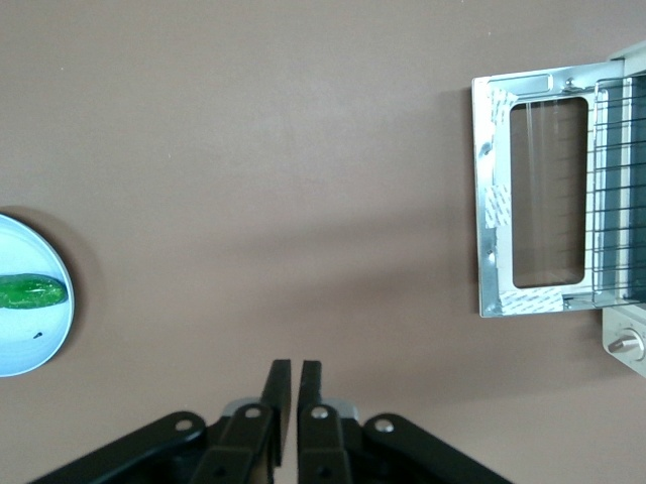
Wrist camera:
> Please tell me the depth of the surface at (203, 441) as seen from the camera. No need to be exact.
10 centimeters
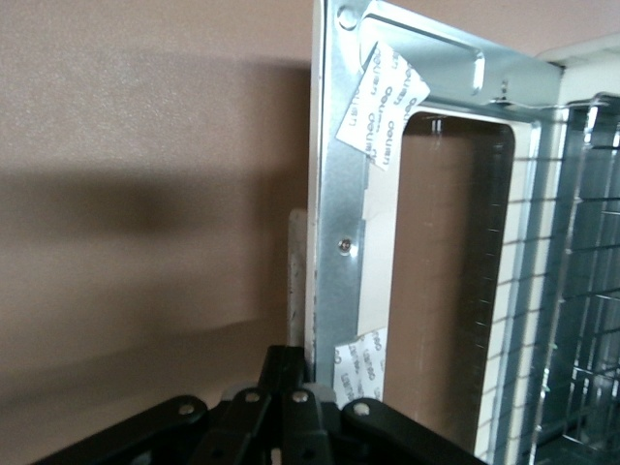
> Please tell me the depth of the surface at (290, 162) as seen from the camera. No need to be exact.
19 centimeters
